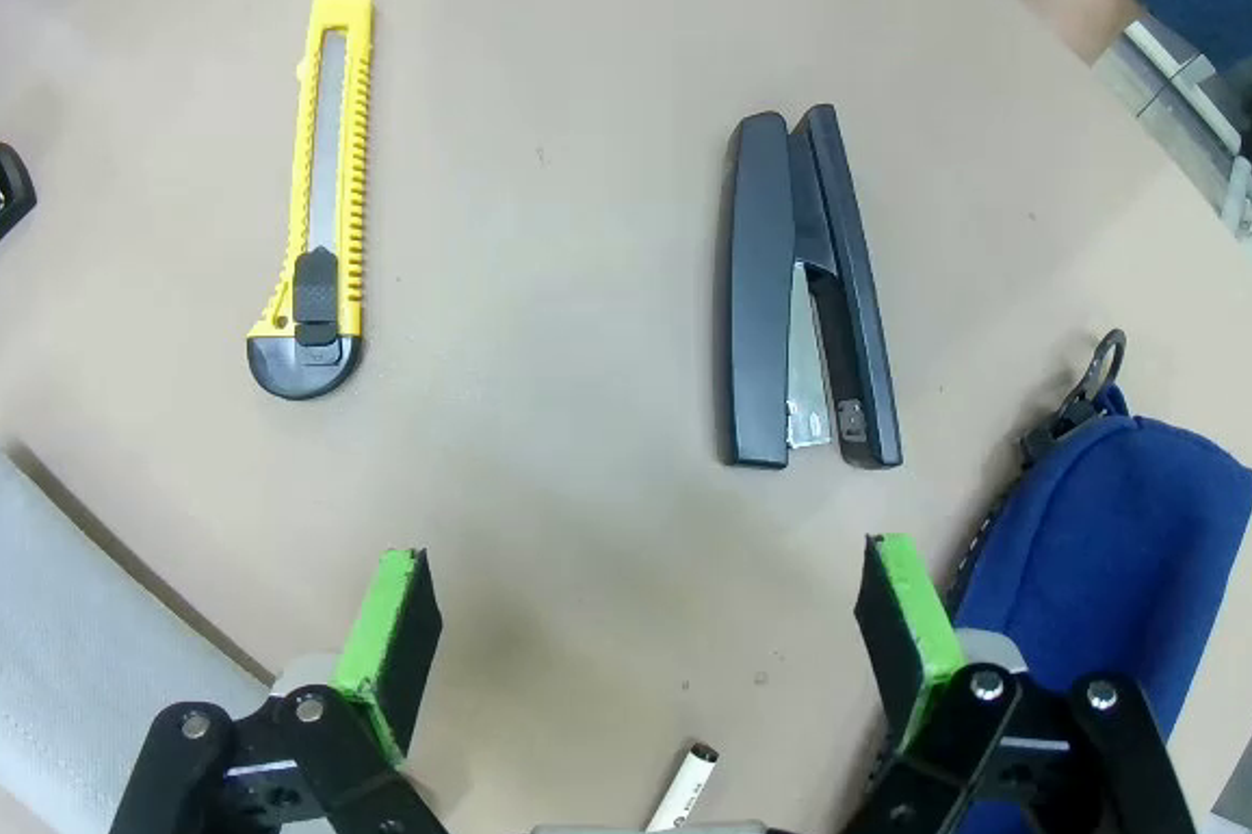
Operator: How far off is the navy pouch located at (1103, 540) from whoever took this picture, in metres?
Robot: 0.226 metres.
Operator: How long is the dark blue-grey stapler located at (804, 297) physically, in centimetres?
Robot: 10.6 centimetres.
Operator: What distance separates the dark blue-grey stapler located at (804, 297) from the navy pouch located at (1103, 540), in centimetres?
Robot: 13.7 centimetres.
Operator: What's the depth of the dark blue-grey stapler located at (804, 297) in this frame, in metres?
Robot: 0.239 metres.
